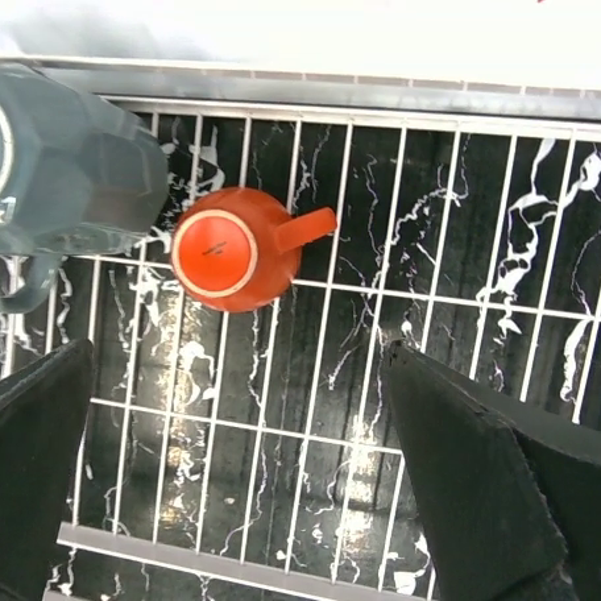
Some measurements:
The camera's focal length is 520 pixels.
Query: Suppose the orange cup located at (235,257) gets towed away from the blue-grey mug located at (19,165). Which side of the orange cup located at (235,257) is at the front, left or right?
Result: Right
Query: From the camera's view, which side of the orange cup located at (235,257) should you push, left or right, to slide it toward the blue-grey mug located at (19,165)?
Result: Right
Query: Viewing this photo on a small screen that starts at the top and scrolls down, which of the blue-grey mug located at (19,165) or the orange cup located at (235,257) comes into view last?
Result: The orange cup
